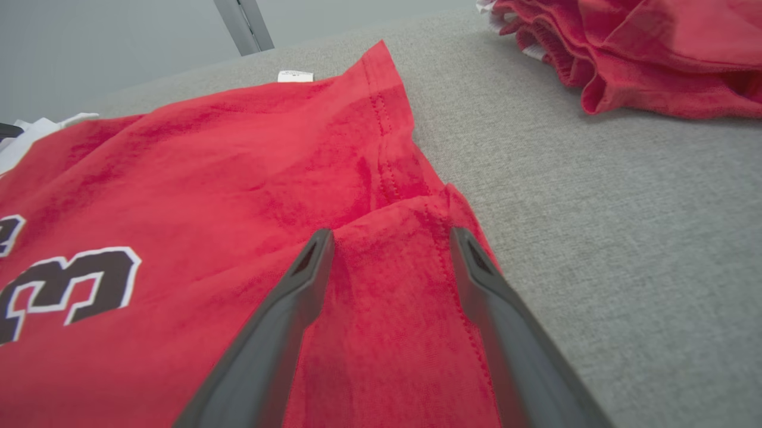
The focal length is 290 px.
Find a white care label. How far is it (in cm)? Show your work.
Location: (289, 75)
Opposite edges: (277, 76), (312, 76)
Span in pixels = 312 - 277 = 35 px
Real span ≈ 2.7 cm
Depth = focal length · real span / span in pixels = 290 · 2.7 / 35 = 22.4 cm
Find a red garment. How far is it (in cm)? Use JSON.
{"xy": [202, 183], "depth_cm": 15.9}
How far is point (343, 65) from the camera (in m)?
0.240
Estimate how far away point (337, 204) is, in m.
0.138
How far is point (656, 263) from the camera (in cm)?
10.5
